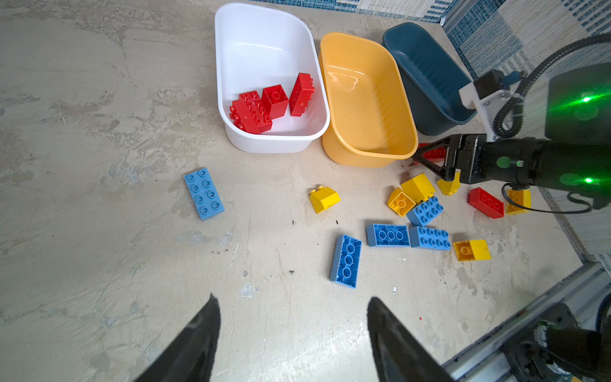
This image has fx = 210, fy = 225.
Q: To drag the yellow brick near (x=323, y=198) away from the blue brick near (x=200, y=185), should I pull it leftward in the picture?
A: no
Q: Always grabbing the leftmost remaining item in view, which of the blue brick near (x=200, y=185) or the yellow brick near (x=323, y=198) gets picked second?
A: the yellow brick
